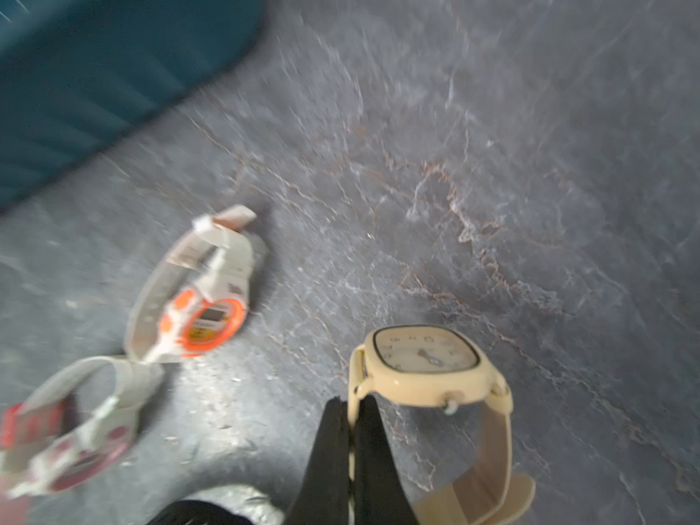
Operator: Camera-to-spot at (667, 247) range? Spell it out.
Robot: thirteen centimetres
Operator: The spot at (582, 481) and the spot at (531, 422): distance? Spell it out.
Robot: three centimetres
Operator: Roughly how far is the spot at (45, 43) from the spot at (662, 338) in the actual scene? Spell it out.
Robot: twenty-five centimetres
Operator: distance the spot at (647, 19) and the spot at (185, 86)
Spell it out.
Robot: twenty-two centimetres
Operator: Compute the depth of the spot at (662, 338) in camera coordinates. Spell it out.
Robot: thirteen centimetres
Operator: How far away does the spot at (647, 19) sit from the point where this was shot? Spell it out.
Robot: thirteen centimetres
